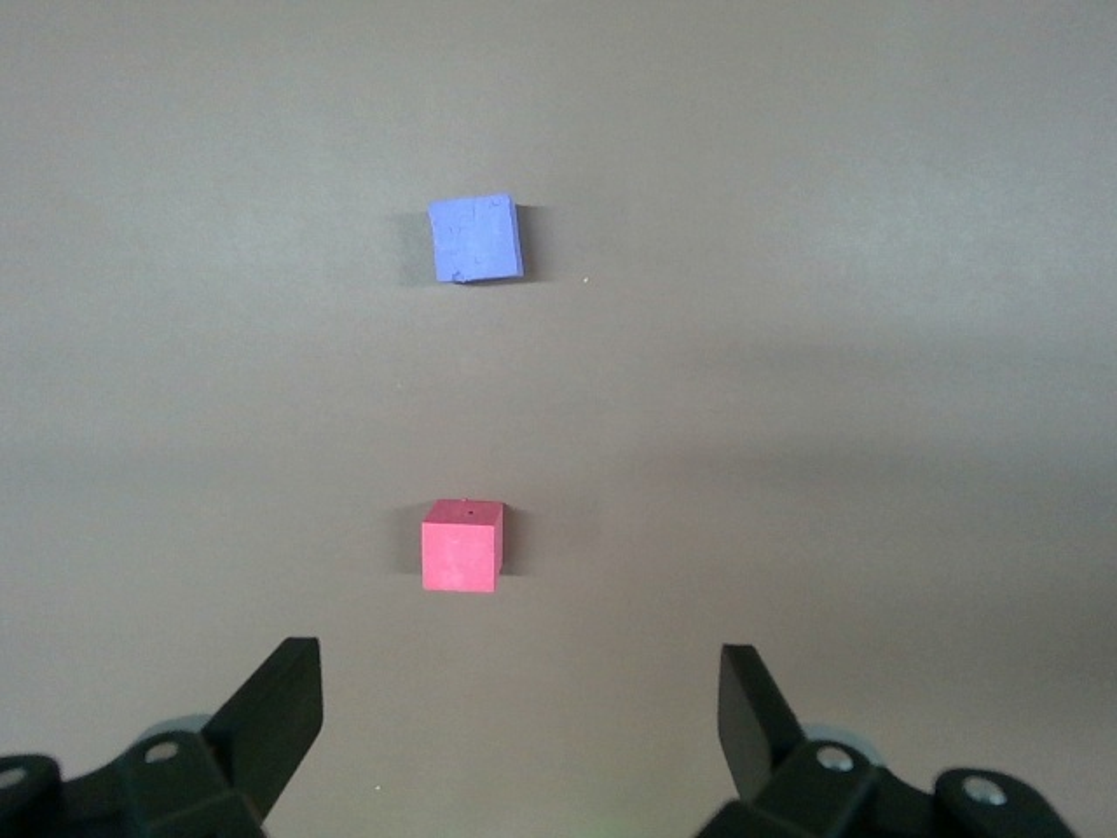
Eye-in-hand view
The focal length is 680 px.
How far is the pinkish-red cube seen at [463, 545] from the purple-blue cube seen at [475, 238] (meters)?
Just about 0.243 m.
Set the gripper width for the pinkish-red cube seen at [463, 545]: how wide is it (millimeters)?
67 mm wide.
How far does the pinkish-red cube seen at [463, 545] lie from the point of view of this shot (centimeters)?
55.3 cm, roughly.
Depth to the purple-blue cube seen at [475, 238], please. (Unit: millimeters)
Roughly 503 mm from the viewpoint.
